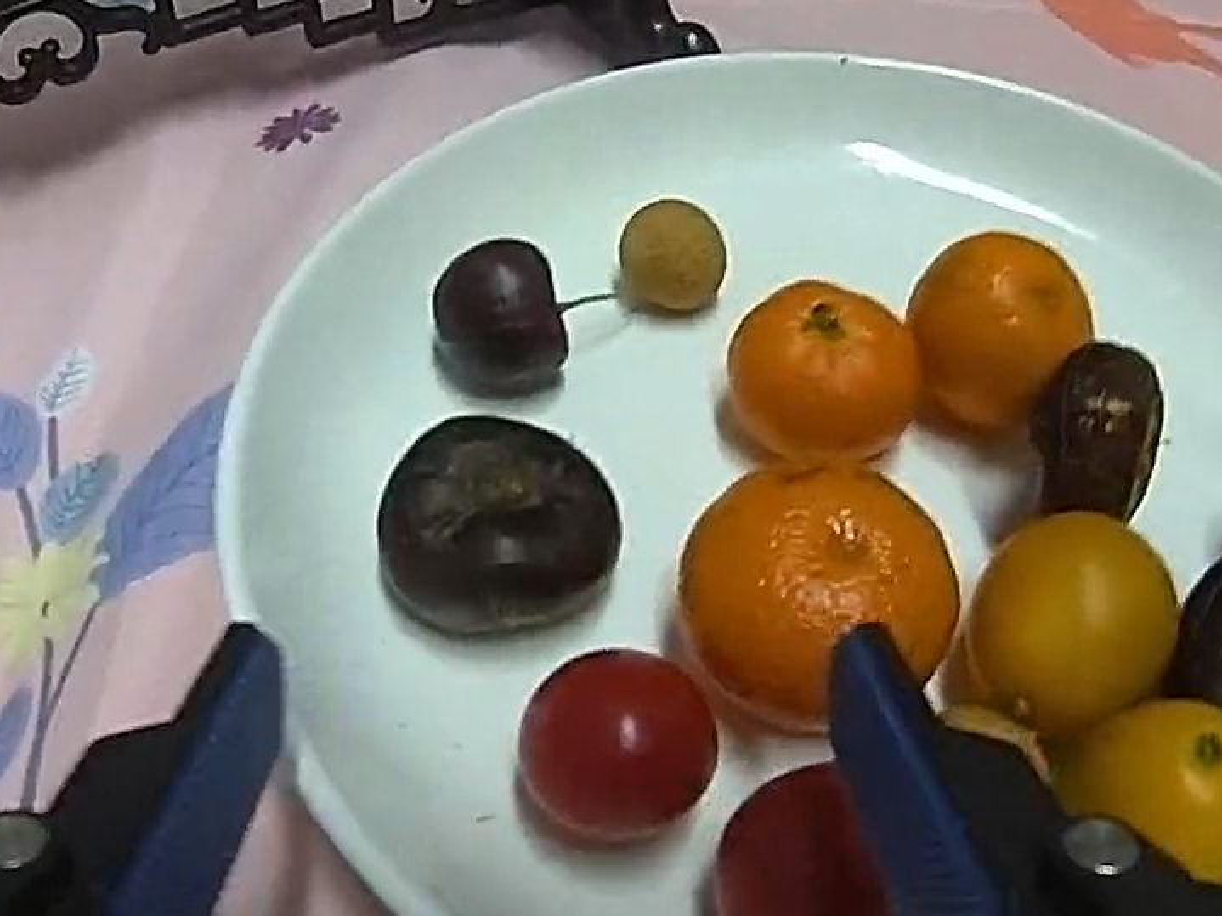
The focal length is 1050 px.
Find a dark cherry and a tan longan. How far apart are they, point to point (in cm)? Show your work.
Dark cherry: at (497, 315), depth: about 21.0 cm
Tan longan: at (672, 255), depth: about 22.9 cm
Difference across the image: about 4.0 cm
Depth difference = 22.9 - 21.0 = 1.9 cm
Total distance = sqrt(difference across the image^2 + depth difference^2) = sqrt(4.0^2 + 1.9^2) = 4.4 cm
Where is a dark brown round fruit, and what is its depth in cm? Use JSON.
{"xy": [497, 549], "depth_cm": 16.7}
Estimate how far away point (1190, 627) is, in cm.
14.5
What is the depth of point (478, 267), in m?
0.21
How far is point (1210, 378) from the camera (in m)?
0.21
